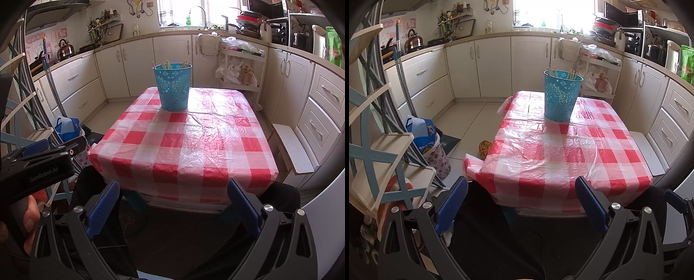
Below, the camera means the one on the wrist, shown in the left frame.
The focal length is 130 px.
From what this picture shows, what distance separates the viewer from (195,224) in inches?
21.98

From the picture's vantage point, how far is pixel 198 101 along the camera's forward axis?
1.719ft

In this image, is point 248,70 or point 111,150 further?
point 248,70

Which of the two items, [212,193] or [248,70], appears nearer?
[212,193]

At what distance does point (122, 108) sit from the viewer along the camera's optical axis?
142.0 centimetres

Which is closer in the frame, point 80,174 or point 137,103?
point 80,174

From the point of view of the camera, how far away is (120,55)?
1.11 m

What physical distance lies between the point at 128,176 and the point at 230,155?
0.852 feet

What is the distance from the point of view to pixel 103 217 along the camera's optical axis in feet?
0.25

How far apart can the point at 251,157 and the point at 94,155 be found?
421mm

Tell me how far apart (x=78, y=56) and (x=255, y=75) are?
175.6cm

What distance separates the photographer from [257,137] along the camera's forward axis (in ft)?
1.12

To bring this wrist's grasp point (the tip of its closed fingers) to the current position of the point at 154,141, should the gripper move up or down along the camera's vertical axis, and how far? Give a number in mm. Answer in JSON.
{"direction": "up", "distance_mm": 44}

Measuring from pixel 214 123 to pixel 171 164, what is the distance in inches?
8.02

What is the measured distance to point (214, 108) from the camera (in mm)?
475

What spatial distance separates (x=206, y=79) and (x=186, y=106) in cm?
88.8

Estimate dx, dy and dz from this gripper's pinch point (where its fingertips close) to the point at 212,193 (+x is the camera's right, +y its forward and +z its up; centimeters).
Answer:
(9.2, 15.9, -7.9)

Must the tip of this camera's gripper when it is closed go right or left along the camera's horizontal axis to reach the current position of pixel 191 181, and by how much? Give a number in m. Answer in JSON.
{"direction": "right", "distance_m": 0.037}

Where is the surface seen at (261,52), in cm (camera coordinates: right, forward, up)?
(69.0, 67.7, 72.7)

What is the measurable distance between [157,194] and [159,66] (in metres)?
0.43

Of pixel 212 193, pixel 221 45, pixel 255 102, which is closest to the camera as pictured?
pixel 212 193

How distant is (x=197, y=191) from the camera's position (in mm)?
294

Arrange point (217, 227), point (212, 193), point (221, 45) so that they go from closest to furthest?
point (212, 193), point (217, 227), point (221, 45)

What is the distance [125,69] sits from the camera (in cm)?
123.1

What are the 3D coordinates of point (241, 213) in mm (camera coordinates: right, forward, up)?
(51, 80, -52)

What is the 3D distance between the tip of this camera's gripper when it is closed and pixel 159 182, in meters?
0.18

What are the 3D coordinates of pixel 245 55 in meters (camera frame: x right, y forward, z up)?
(0.531, 0.715, 0.657)
